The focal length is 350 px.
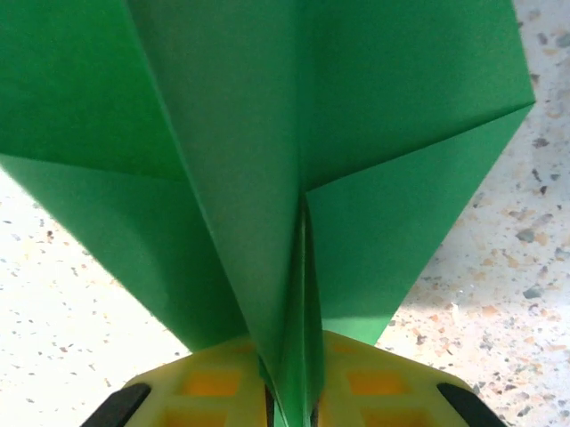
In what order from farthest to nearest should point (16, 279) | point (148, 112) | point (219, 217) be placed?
point (16, 279) > point (148, 112) > point (219, 217)

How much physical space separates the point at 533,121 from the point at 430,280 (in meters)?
0.045

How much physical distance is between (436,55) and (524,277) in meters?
0.061

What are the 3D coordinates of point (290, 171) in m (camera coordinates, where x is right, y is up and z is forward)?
(0.001, 0.010, 0.076)

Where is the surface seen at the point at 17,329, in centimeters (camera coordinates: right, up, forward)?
(-10.3, -4.3, 13.2)

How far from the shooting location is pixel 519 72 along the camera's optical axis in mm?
71

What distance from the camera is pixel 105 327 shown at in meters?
0.123

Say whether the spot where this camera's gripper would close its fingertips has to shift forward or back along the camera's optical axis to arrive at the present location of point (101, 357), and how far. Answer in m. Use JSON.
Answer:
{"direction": "forward", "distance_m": 0.037}

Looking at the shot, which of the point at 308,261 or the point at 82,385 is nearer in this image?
the point at 308,261

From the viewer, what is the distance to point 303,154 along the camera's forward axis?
8.2 cm

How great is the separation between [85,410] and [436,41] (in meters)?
0.179

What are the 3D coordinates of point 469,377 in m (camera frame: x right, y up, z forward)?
(0.056, -0.049, 0.105)

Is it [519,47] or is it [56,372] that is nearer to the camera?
[519,47]

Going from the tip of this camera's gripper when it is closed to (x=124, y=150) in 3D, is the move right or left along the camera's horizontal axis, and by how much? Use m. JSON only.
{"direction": "left", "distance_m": 0.042}

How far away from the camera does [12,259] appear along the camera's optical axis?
0.388 ft

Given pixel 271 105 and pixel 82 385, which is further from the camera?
pixel 82 385

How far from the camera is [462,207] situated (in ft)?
0.277

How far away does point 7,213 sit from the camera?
4.36 inches

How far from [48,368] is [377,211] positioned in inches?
5.59

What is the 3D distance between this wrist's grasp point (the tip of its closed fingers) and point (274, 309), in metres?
0.023

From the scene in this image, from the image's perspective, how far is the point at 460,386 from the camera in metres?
0.062

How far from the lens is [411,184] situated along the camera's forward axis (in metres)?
0.083

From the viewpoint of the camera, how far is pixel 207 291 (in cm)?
9.4

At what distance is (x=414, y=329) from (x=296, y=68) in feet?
0.258

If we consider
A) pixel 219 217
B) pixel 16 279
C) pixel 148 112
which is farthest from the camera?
pixel 16 279

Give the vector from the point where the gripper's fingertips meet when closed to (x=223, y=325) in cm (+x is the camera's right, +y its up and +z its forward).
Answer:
(-1.9, 0.4, 0.5)
